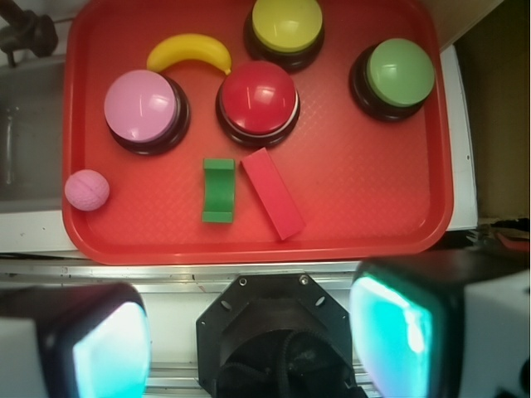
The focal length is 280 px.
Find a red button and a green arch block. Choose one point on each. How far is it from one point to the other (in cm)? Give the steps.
Red button: pixel (258, 96), depth ~ 25.4 cm
Green arch block: pixel (219, 189), depth ~ 27.1 cm
Offset in the image plane ~ 9.4 cm
Depth offset = 27.1 - 25.4 = 1.7 cm
Total distance = sqrt(offset in the image plane**2 + depth offset**2) = sqrt(9.4**2 + 1.7**2) = 9.6 cm
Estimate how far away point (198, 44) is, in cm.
27.5
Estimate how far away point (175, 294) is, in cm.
27.7
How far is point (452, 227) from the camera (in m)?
0.29
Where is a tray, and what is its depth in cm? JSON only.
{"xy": [373, 215], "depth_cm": 29.0}
